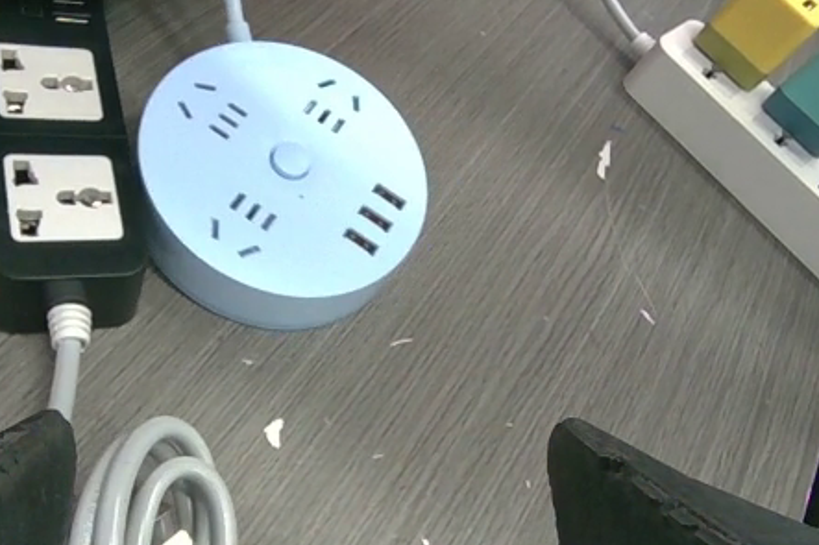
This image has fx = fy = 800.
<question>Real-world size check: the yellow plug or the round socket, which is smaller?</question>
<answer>yellow plug</answer>
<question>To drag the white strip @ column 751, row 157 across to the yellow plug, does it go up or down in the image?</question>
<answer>up</answer>
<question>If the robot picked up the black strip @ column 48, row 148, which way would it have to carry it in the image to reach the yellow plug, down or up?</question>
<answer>up</answer>
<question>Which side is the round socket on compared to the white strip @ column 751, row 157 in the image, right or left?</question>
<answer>left</answer>
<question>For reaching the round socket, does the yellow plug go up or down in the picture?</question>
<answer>down</answer>
